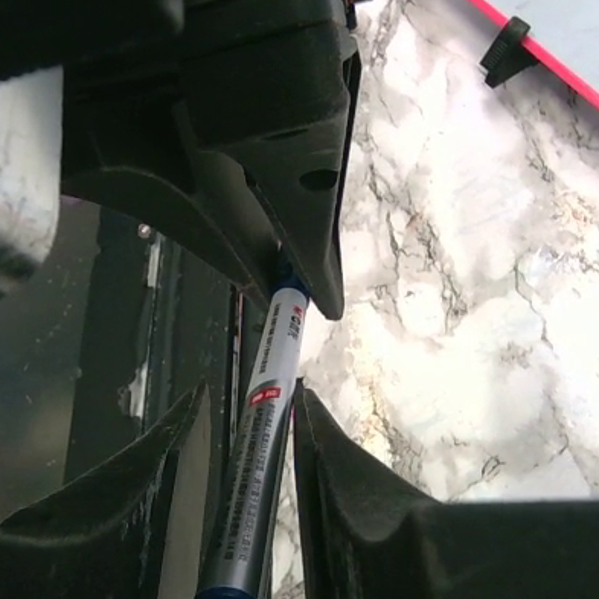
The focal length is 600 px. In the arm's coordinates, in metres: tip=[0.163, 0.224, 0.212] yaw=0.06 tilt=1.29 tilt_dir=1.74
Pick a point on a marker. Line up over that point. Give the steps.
Marker: at (230, 595)
Spot straight below the gripper: (407, 495)
Gap right in the picture ≈ 0.017 m (measured parallel to the ground, though from here the point appears left of the landing spot)
Gap up in the picture ≈ -0.043 m
Picture right, in the arm's axes = (cos(yaw), sin(yaw)) = (cos(0.06), sin(0.06)) = (0.998, 0.060)
Picture up, in the arm's axes = (-sin(yaw), cos(yaw)) = (-0.060, 0.998)
Move = gap right * picture right + gap up * picture up = 0.017 * (0.998, 0.060) + (-0.043) * (-0.060, 0.998) = (0.020, -0.042) m
Target = tip + move = (0.163, 0.224) + (0.020, -0.042) = (0.183, 0.182) m
Distance to move = sqrt(0.020^2 + (-0.042)^2) = 0.047 m
Already lined up (within 0.02 m)? 0.047 >= 0.02, so no
